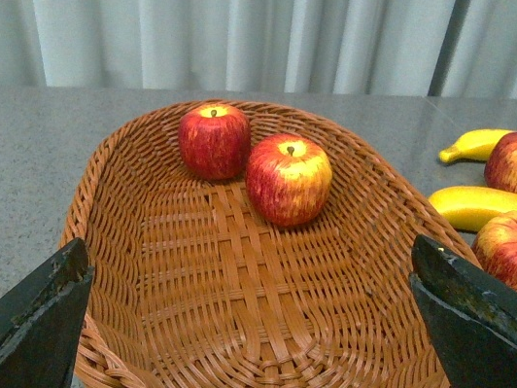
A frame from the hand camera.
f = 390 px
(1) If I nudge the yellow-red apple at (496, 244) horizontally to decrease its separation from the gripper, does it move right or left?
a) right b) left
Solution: b
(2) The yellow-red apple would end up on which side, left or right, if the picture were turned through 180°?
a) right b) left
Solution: b
